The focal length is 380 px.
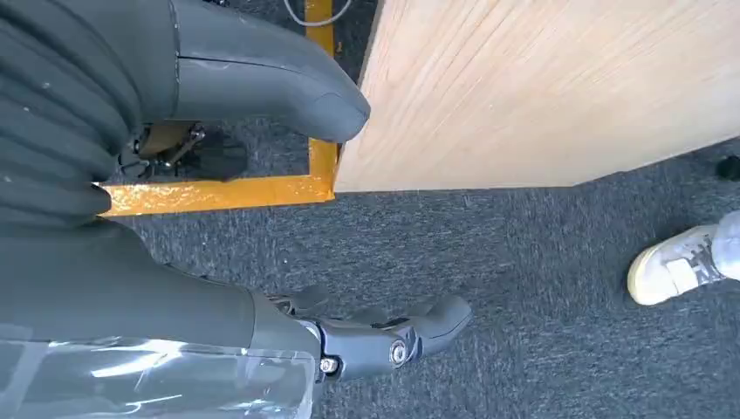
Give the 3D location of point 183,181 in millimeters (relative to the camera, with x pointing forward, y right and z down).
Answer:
(771, -383, -64)

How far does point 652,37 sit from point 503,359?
68.1 cm

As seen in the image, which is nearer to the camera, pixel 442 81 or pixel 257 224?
pixel 442 81

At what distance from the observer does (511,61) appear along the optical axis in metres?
0.325

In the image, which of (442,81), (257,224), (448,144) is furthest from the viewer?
(257,224)

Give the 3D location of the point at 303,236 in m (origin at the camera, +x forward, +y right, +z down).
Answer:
(0.787, -0.140, 0.049)

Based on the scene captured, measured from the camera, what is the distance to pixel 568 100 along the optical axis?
16.12 inches

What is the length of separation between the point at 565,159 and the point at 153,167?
77.7cm

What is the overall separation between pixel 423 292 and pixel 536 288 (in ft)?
0.849

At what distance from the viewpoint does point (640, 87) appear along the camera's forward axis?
38.6 centimetres

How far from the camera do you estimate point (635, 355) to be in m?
0.850

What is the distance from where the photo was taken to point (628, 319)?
2.827 ft

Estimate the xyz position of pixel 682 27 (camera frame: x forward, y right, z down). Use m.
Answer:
(0.289, 0.241, -0.143)

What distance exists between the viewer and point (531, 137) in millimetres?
525

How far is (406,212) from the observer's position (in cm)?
82.4

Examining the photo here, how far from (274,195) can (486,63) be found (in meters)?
0.564

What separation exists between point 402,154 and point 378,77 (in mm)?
246

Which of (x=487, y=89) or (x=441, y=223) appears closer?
(x=487, y=89)

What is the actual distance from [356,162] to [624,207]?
2.318ft

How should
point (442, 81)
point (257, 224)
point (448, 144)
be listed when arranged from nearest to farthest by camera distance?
point (442, 81) < point (448, 144) < point (257, 224)

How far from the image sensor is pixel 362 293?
78.4 cm

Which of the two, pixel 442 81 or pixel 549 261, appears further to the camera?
pixel 549 261

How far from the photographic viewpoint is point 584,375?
0.824 m
